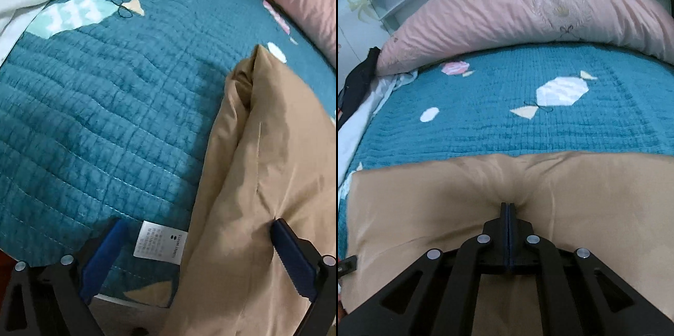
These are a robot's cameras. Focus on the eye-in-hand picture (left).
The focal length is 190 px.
In camera coordinates, pixel (198, 268) has a depth of 9.9 cm.
Seen from the camera, the white care label at (159, 243) lies at a depth of 12.7 cm.
From pixel (330, 104) to the white care label at (159, 243) it is 42.0 cm.
The range from the camera to pixel (183, 219) is 13.5 cm.
Comparing how far pixel (330, 104) and pixel (95, 169) are from the camera, the farther is pixel (330, 104).
Relative to the camera, pixel (36, 165) sits at a depth of 10.8 cm.
